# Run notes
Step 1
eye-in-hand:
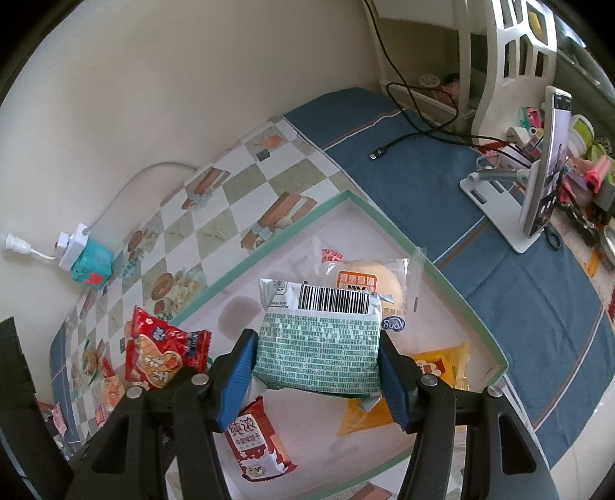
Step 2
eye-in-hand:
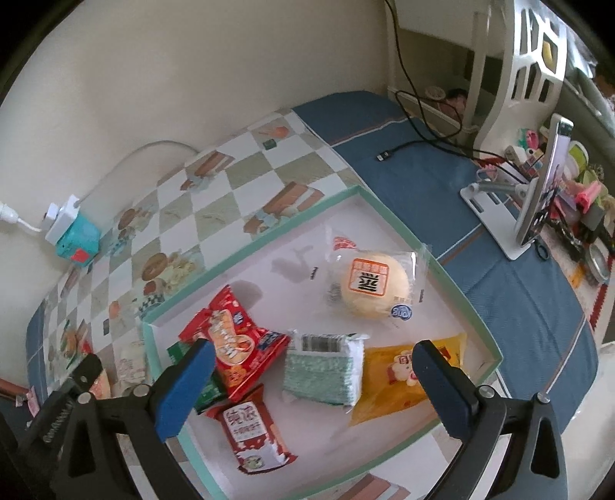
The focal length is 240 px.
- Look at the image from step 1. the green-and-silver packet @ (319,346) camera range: 10.1 centimeters.
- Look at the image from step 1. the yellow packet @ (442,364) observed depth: 13.9 centimeters.
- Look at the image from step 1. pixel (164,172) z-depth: 36.4 centimeters.
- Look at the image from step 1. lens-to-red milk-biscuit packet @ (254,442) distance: 16.2 centimeters.
